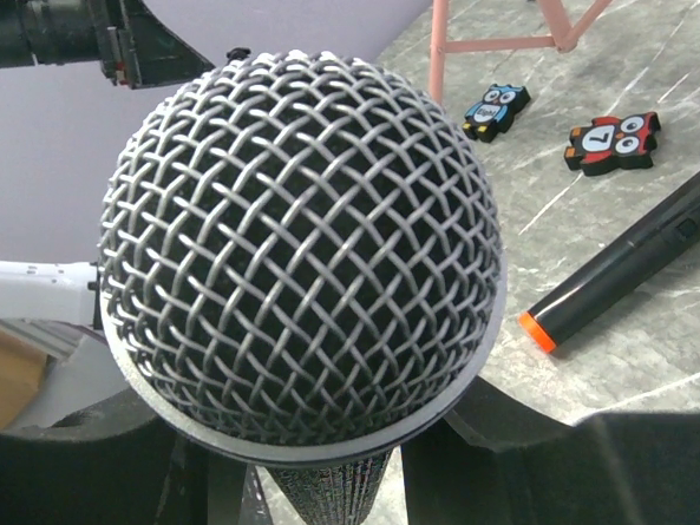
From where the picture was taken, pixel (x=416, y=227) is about 6.4 centimetres away.
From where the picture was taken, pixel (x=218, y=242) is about 6.2 centimetres away.
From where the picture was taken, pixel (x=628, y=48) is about 51.6 centimetres away.
